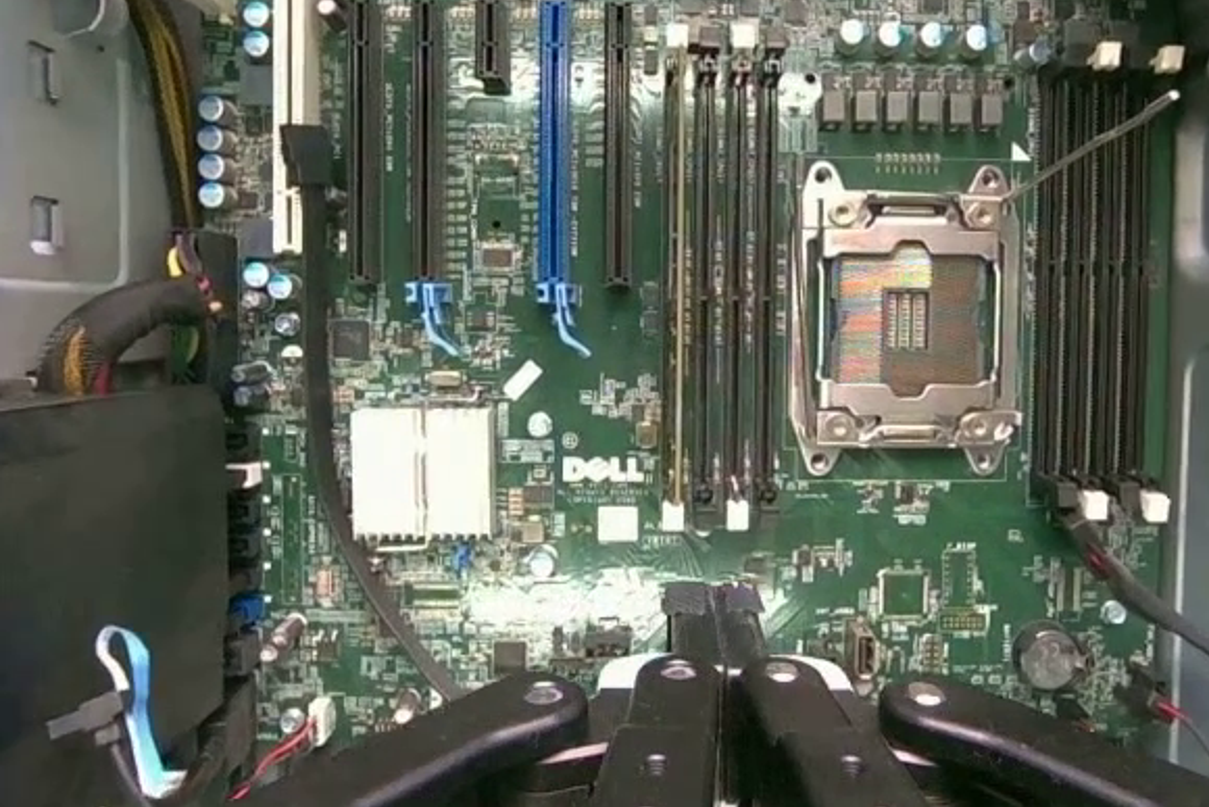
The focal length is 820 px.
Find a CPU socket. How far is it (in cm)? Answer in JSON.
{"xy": [905, 299], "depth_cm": 27.0}
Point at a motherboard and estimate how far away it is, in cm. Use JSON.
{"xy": [701, 305], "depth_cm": 26.8}
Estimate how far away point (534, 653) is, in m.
0.272
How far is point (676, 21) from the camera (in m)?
0.268
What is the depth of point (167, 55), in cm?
24.6
